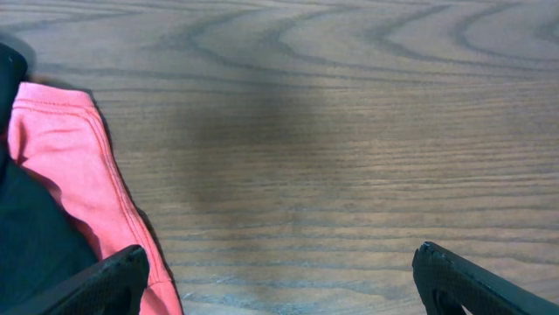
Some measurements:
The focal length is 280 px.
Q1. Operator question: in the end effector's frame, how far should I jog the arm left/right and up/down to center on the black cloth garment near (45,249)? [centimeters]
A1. Shift 16.8 centimeters left and 7.4 centimeters down.

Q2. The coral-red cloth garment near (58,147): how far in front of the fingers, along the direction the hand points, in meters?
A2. Roughly 0.137 meters ahead of the tips.

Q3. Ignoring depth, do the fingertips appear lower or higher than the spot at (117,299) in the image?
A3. In the image, the fingertips appear higher than the spot at (117,299).

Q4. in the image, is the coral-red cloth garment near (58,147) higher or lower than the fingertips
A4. In the image, the coral-red cloth garment near (58,147) appears higher than the fingertips.

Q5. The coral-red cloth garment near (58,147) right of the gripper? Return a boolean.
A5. false

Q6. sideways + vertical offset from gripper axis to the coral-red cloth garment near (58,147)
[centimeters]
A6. Go 18.0 centimeters left and 2.0 centimeters down.

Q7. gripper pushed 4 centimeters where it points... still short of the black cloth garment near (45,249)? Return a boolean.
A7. true

